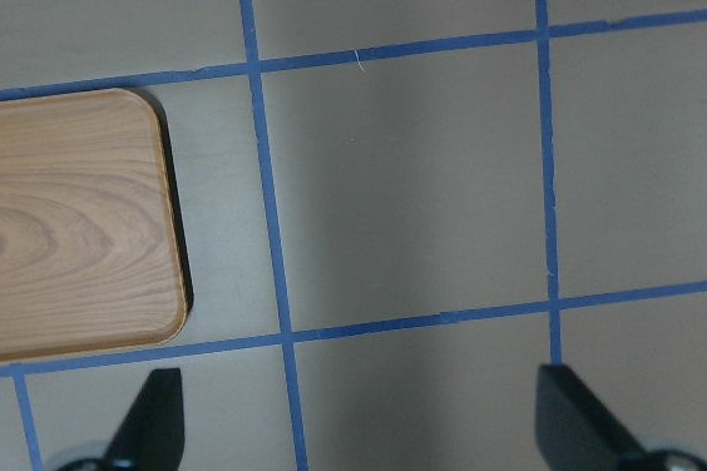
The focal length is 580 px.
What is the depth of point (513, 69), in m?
0.485
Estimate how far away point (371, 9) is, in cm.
47.4
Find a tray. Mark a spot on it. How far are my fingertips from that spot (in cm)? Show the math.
Where the fingertips would meet: pixel (355, 380), depth ≈ 16.0 cm
Tray: pixel (44, 248), depth ≈ 49.7 cm
Forward = object depth - fingertip depth = 49.7 - 16.0 = 33.7 cm
Right of the fingertips ≈ -24.2 cm
Down from the fingertips ≈ 1.0 cm
Distance = √(forward² + right² + down²) = √(33.7² + (-24.2)² + 1.0²) = 41.5 cm
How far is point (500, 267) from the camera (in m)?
0.512
